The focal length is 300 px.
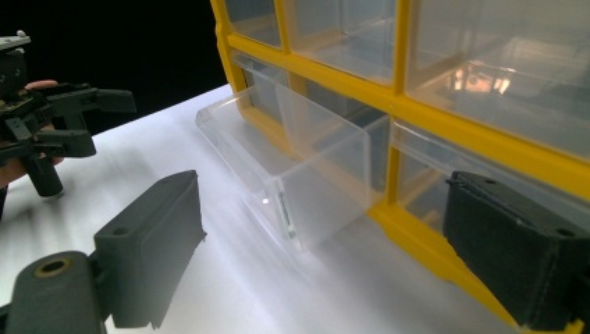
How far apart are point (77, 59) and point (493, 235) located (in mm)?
847

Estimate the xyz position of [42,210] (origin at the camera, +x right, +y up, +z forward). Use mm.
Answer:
(-285, -50, 340)

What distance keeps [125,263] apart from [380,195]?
0.20 meters

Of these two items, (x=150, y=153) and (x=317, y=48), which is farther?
(x=150, y=153)

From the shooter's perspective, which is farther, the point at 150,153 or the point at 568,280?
the point at 150,153

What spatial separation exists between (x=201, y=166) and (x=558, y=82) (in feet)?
1.07

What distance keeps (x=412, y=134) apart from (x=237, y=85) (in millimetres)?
267

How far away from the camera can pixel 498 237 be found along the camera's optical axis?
7.4cm

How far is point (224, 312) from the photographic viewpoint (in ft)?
0.72

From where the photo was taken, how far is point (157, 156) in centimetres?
39.2

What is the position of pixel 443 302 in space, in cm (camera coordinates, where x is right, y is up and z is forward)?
(9.9, -9.1, 20.0)

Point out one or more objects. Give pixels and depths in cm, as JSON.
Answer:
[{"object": "drawer", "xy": [306, 167], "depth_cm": 17.2}]

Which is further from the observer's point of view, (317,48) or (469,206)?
(317,48)

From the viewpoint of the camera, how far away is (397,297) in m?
0.21

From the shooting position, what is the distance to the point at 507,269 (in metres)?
0.07

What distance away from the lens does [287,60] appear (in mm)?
259

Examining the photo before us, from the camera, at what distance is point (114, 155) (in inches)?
16.15

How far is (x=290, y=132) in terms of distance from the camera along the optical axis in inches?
11.70
